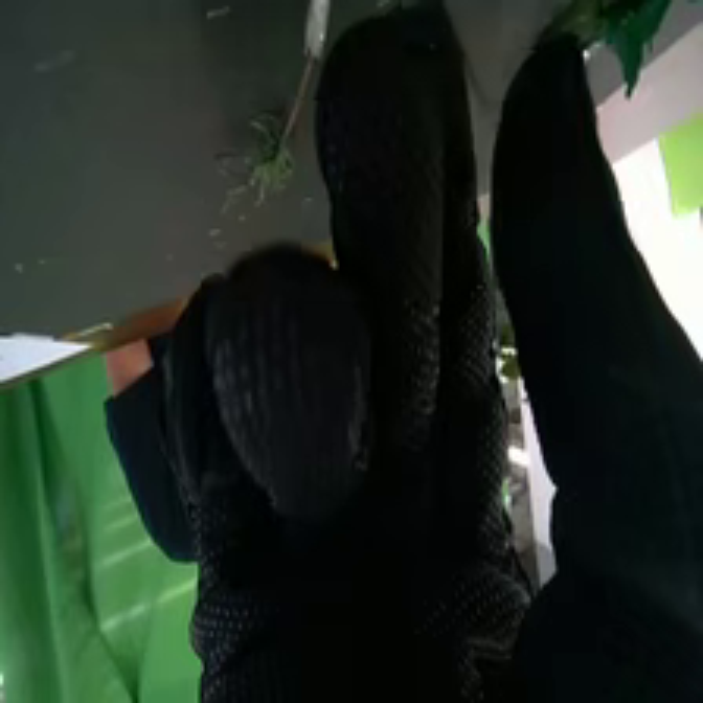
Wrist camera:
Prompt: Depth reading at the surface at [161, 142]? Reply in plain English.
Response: Estimated at 12 cm.

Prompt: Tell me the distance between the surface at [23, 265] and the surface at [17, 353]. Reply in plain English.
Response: roughly 17 cm

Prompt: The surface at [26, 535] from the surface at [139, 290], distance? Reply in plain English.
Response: Roughly 137 cm.

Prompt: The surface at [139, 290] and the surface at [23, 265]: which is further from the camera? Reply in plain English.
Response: The surface at [139, 290] is further away.

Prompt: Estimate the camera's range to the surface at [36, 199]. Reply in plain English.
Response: Around 13 cm.

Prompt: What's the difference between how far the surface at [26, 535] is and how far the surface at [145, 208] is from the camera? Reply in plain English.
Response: by 101 cm

